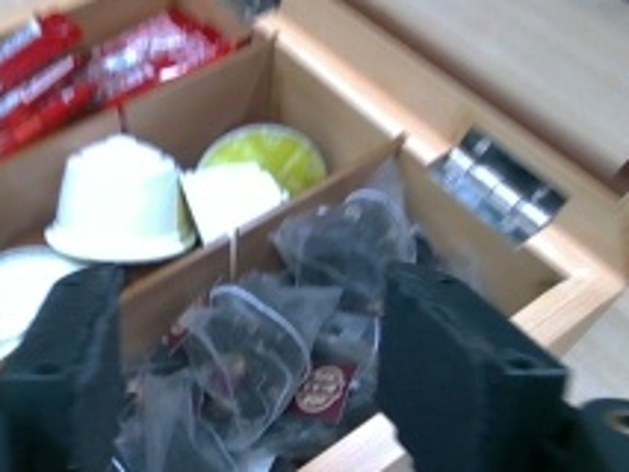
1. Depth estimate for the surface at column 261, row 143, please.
roughly 23.9 centimetres
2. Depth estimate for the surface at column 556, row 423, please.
roughly 7.5 centimetres
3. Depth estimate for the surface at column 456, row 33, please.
roughly 38.9 centimetres
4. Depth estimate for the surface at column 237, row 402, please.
roughly 18.1 centimetres
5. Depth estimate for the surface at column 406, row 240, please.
roughly 20.9 centimetres
